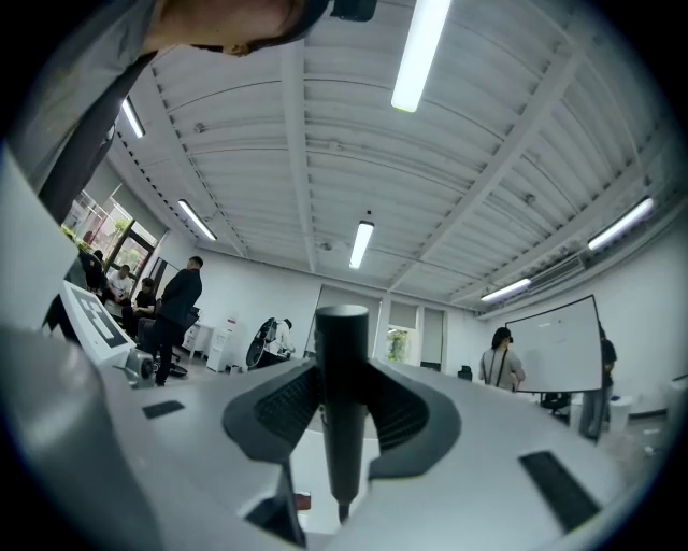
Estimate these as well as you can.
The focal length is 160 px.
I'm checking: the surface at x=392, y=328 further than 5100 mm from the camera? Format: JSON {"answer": false}
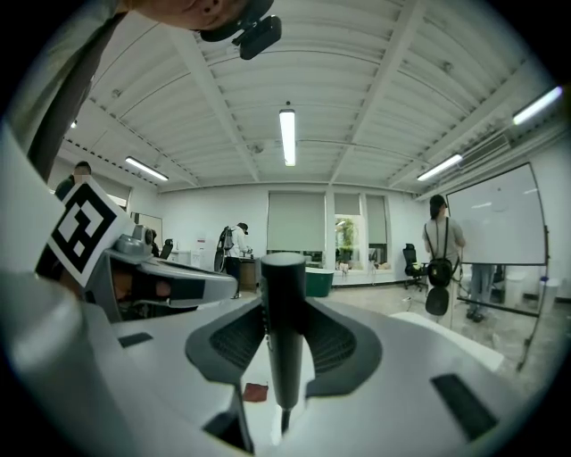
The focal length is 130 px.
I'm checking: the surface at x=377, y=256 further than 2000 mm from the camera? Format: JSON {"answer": true}
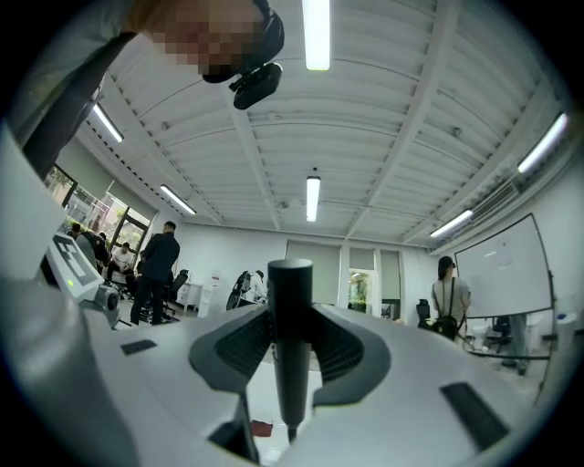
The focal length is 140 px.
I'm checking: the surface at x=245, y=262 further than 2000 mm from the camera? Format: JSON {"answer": true}
